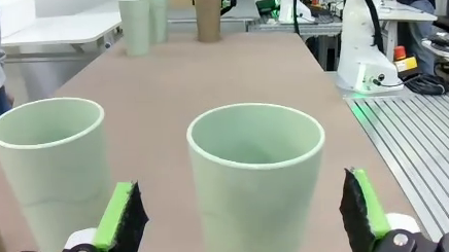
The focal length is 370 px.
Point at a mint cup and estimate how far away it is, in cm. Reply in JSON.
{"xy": [256, 153], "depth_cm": 28.1}
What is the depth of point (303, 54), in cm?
100.3
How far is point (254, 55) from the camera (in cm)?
100.6
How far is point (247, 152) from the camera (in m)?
0.281
